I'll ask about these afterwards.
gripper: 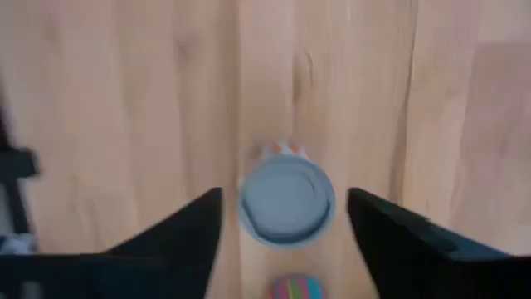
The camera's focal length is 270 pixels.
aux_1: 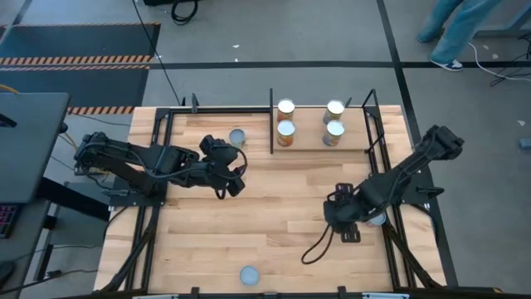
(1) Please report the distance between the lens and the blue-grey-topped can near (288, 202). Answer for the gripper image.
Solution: 7.1 inches
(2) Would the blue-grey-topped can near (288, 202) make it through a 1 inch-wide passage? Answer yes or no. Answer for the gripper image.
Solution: no
